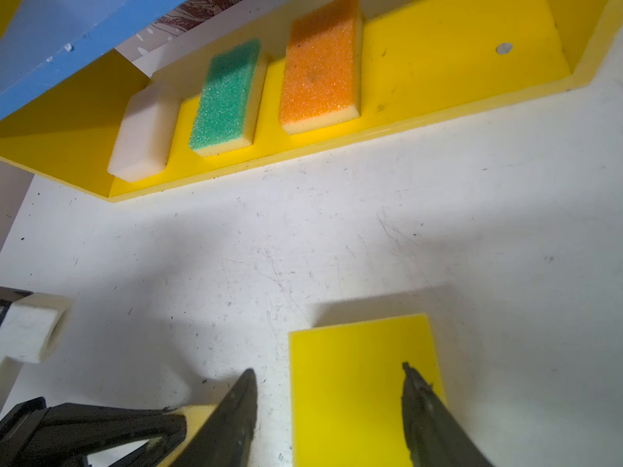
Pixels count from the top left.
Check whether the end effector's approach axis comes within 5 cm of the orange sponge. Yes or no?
No
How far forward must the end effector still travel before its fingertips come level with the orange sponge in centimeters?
19.7
